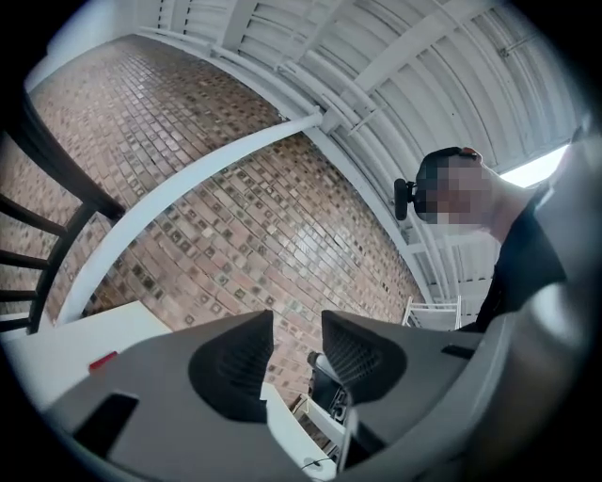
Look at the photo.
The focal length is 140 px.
Prompt: Identify whichever of the spot at (261, 210) and the spot at (396, 137) lies farther from the camera.
Response: spot at (396, 137)

Prompt: Compute the norm of the vector from the spot at (261, 137) to the spot at (287, 253). Measure in mm. Digits only.
Response: 730

Prompt: Tell which is farther away: the spot at (261, 137) or the spot at (326, 328).
Response: spot at (261, 137)

Prompt: Straight-line distance, the spot at (272, 210) to the spot at (326, 328)? Measure in mm. Digits only.
Response: 843

Prompt: Are the camera and the spot at (287, 253) separated by more than 370 mm?
Response: Yes

Prompt: camera to the spot at (272, 210) distance pls
Measure in mm. Digits only.
Response: 881

Prompt: Find out if the spot at (342, 339) is farther than 35 mm from the camera
Response: Yes

